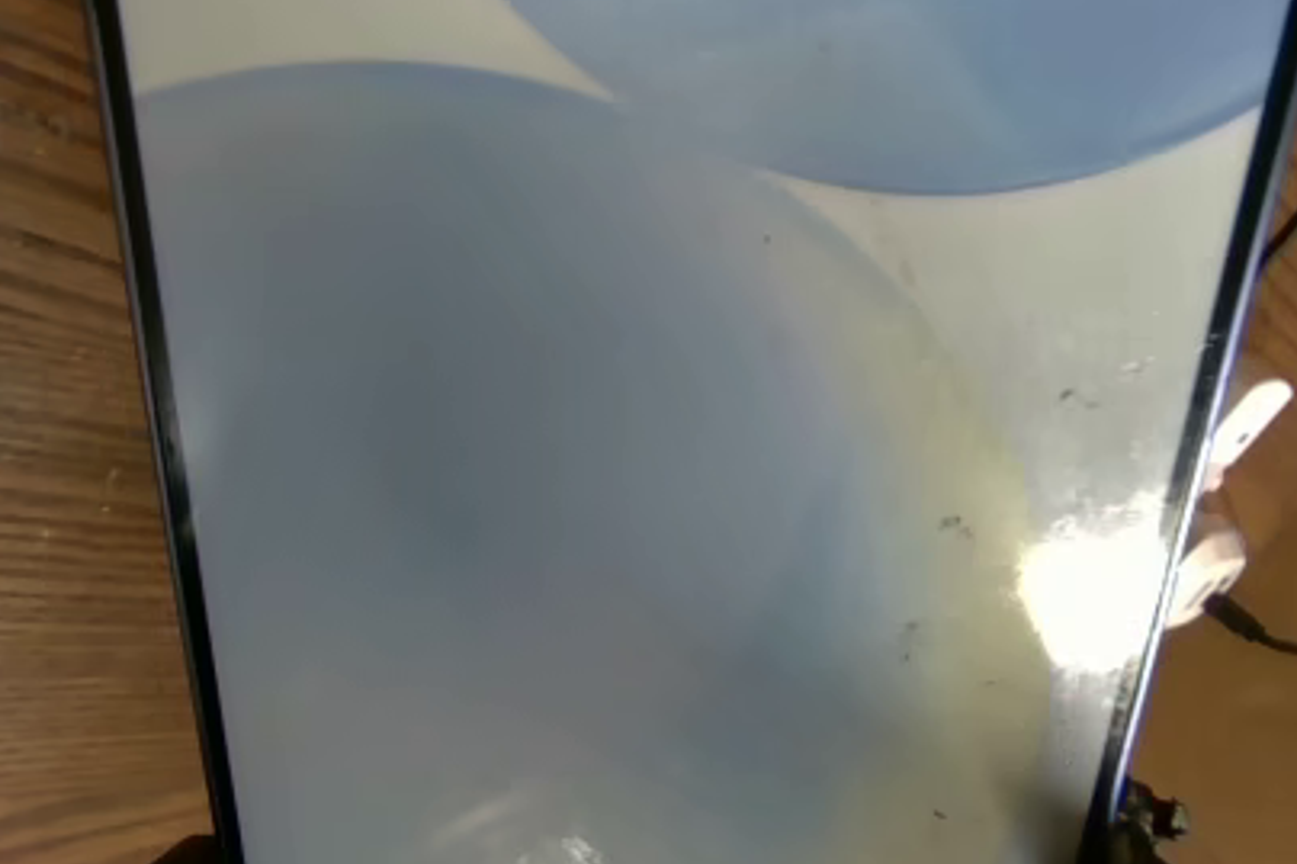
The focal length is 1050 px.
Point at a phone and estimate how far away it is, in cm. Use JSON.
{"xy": [695, 268], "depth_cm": 7.1}
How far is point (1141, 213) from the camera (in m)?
0.067
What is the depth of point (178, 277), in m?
0.071
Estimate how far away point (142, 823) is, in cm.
22.7
